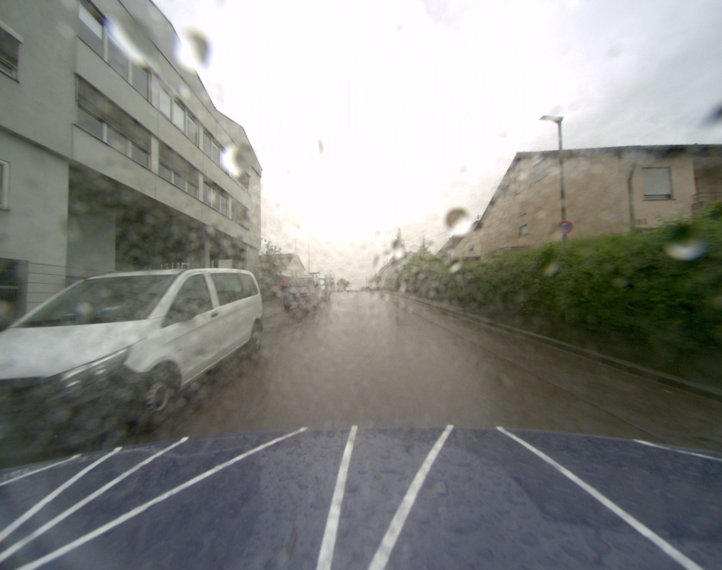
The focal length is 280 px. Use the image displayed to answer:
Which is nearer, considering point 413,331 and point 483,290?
point 413,331

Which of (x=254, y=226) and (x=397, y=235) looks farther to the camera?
(x=397, y=235)

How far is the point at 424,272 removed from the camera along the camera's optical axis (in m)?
25.7

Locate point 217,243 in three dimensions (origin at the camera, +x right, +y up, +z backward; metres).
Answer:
(-13.22, 3.75, -25.57)

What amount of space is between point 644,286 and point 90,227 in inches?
848

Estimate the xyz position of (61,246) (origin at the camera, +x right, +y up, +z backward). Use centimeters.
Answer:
(-1075, 137, -990)

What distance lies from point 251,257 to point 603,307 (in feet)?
87.3

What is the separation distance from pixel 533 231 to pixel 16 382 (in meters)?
19.4

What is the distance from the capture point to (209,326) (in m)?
4.24

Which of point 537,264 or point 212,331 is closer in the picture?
point 212,331

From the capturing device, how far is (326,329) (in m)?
9.74

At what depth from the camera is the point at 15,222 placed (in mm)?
8566

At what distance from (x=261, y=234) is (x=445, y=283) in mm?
20275

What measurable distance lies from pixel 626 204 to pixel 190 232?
25.1m

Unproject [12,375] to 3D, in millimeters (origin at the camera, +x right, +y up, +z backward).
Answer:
(-3067, -798, -2416)

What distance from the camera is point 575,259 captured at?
7.84 meters

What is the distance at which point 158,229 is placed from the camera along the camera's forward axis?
19780 mm

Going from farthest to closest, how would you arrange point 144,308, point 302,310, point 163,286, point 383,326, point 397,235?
point 397,235 → point 302,310 → point 383,326 → point 144,308 → point 163,286

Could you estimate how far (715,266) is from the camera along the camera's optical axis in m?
4.63

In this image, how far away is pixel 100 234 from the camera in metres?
14.6

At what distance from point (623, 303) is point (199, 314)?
852 centimetres

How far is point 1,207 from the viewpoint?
8238 millimetres

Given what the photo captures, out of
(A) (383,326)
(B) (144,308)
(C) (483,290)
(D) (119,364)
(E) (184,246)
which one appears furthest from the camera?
(E) (184,246)
